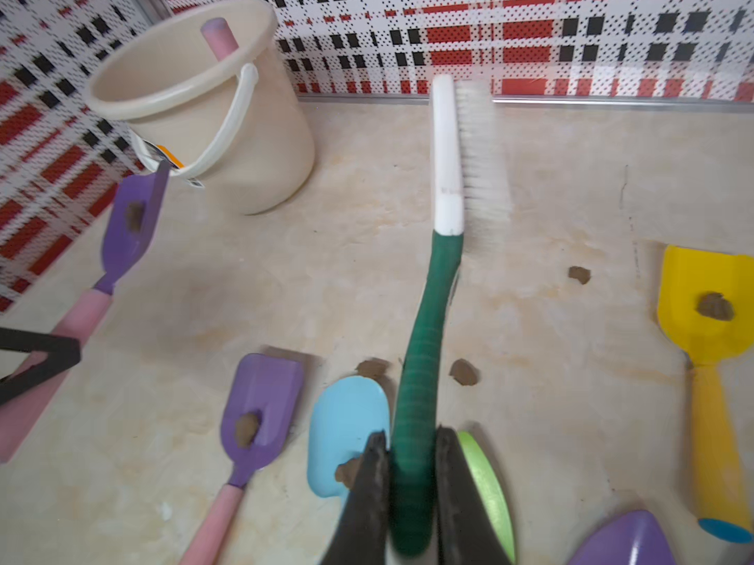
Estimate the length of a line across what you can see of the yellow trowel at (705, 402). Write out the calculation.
Real span ≈ 20.1 cm
Edges: (703, 528), (709, 252)
Span in pixels = √((709 - 703)² + (528 - 252)²) = 276 px
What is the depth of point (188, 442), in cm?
32.8
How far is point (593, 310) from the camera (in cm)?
31.9
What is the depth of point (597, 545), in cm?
22.2
